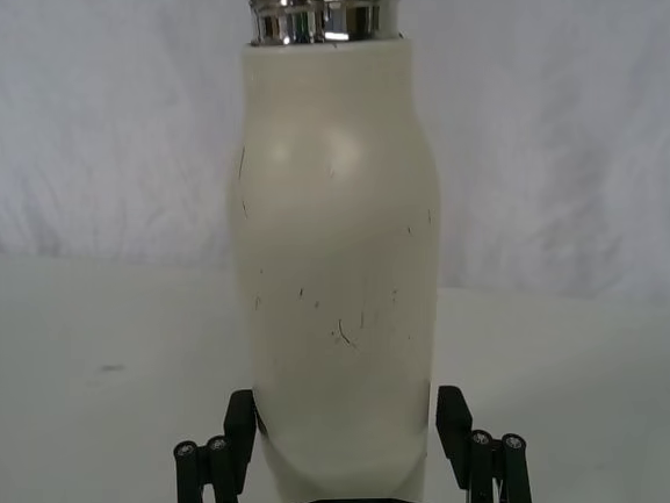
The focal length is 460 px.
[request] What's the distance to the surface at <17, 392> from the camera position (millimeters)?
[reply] Roughly 333 mm
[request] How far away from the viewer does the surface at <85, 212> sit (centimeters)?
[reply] Roughly 58.1 cm
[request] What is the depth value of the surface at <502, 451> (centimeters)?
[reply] Roughly 14.5 cm
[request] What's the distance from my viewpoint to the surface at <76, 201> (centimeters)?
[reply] Roughly 57.8 cm
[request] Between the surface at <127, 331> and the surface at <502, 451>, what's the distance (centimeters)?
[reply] Roughly 34.6 cm
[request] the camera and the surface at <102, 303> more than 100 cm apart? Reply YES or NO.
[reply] NO
